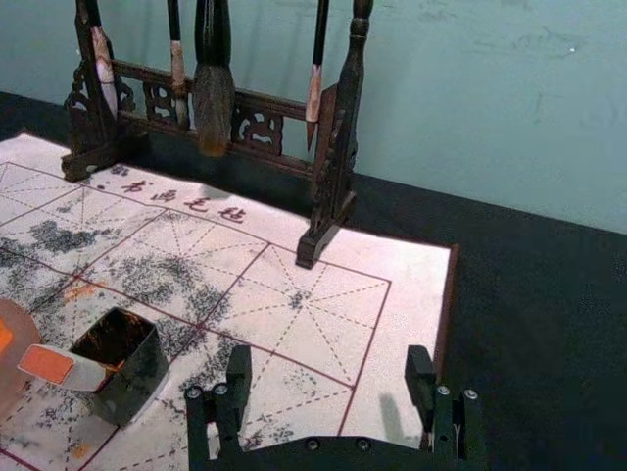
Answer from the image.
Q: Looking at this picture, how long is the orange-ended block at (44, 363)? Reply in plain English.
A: Measured end to end, the orange-ended block at (44, 363) is approximately 1.6 centimeters.
